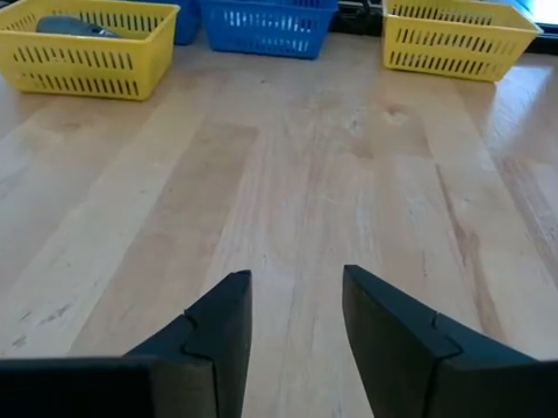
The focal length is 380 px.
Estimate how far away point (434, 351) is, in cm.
6.1
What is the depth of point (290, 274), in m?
0.201
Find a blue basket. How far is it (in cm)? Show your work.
Location: (278, 28)
Endpoints: (206, 29), (327, 29)
Span in the image = 327 - 206 = 121 px
True span: about 13.4 cm
Distance = focal length * true span / span in the image = 380 * 13.4 / 121 = 42.1 cm
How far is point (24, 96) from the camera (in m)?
0.339
